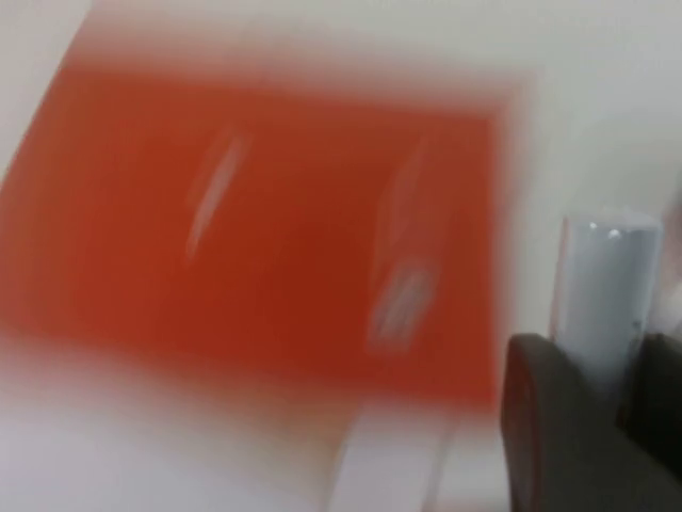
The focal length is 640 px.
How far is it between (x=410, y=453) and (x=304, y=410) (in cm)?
6.0

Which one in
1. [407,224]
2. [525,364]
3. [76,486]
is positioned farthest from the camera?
[407,224]

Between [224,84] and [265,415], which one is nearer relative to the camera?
[265,415]

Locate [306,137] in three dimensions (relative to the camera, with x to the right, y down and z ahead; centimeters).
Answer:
(-1.9, -9.1, 46.5)

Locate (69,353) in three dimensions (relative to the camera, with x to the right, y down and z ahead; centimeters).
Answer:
(-14.6, 5.0, 36.0)

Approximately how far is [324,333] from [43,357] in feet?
0.511

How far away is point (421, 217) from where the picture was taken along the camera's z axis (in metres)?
0.429

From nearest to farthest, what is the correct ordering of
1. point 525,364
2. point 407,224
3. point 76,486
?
point 525,364
point 76,486
point 407,224

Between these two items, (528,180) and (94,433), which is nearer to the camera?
(94,433)

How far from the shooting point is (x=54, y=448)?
33.1 centimetres

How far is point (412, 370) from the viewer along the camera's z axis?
1.187ft

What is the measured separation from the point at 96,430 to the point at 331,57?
335mm

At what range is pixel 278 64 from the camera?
50.6cm

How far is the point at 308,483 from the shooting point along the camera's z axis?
32.2cm

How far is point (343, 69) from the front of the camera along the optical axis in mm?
512

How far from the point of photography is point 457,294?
391 millimetres

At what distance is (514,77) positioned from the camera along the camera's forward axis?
0.524 metres

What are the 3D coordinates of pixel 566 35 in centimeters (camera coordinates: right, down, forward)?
(20.1, -19.6, 55.9)

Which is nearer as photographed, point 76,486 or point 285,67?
point 76,486

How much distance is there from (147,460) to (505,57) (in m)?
0.417

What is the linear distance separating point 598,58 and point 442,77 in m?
0.138

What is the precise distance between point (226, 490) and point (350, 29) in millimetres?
388

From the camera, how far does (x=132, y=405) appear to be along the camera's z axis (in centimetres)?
34.4
